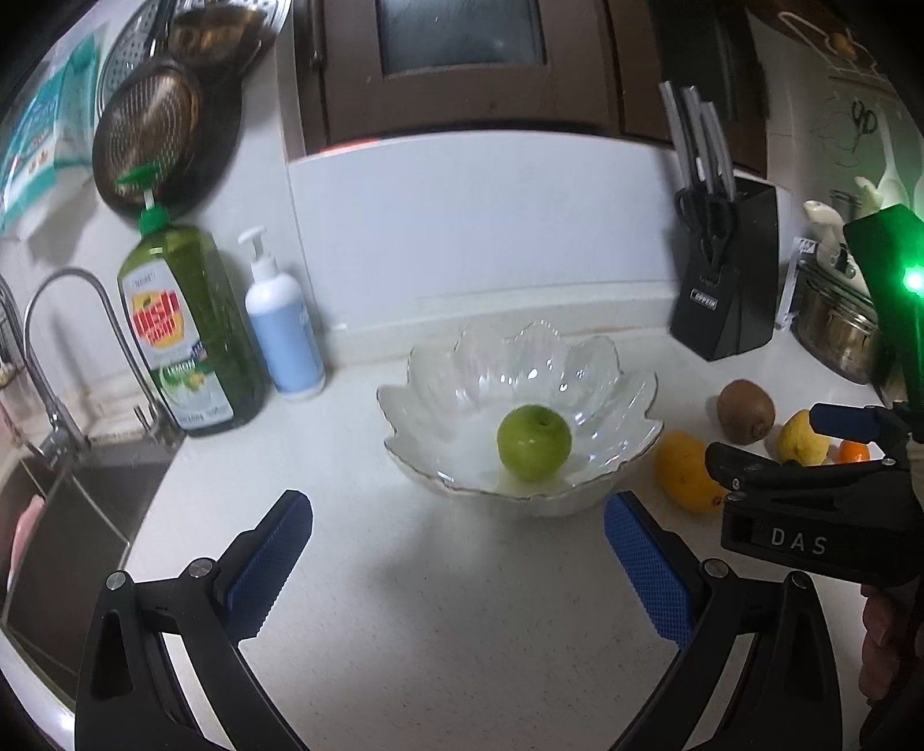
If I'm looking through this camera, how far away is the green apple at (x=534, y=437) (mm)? 221 millimeters
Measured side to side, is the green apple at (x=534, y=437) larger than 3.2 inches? No
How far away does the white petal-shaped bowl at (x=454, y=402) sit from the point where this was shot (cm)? 29.8 centimeters
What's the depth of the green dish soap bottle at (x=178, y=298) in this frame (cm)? 23.7 centimeters
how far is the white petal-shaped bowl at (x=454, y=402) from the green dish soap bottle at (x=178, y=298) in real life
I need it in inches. 10.7 inches
